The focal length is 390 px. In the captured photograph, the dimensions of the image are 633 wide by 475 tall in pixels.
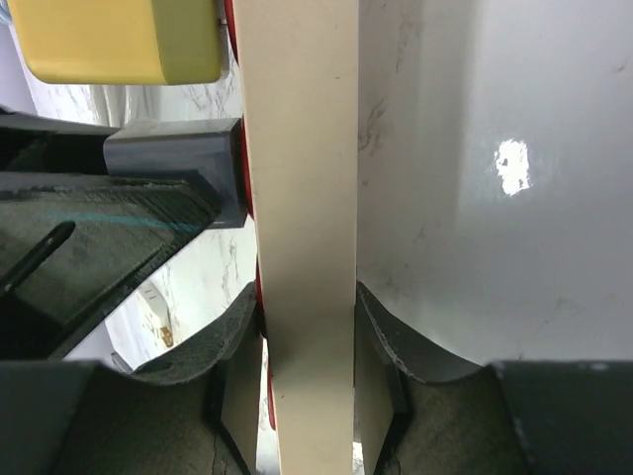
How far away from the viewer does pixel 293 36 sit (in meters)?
0.09

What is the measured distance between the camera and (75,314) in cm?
11.1

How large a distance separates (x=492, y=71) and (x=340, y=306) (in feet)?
0.25

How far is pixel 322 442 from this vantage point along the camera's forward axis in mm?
138

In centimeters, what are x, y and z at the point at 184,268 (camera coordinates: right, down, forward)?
(-10.8, 2.5, 32.1)

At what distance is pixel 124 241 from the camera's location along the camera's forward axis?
0.10 meters

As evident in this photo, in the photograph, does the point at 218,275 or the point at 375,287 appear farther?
the point at 218,275

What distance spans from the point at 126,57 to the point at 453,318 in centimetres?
12.0

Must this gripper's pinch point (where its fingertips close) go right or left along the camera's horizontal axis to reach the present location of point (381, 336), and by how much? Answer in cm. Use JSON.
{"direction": "right", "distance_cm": 1.8}

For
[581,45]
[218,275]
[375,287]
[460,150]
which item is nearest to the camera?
[581,45]

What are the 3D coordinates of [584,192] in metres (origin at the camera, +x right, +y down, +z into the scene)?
(0.064, -0.011, 0.090)

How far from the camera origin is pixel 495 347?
12.0 centimetres

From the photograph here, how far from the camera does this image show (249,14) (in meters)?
0.09

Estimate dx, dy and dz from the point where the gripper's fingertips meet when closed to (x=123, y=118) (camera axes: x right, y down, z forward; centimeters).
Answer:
(-13.1, -10.4, 11.7)

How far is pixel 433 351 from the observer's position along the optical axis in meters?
0.08

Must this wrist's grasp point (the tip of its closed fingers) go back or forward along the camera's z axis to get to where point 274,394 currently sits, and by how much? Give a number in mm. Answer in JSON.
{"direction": "back", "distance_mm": 20}

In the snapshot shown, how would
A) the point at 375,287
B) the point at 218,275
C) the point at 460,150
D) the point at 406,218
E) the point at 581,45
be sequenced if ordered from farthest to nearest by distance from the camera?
the point at 218,275, the point at 375,287, the point at 406,218, the point at 460,150, the point at 581,45

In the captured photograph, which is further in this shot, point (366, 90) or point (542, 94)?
point (366, 90)

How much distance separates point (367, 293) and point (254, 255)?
0.11m

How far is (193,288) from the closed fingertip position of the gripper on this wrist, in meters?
0.20

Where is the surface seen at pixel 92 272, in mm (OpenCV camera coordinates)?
(-61, 9, 105)

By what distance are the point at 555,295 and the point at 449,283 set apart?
3.2 centimetres

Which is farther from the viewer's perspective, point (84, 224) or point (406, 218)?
point (406, 218)

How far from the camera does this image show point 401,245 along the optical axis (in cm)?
13.8

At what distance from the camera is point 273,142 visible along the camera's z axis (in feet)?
0.33

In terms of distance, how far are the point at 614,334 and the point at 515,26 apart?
79mm
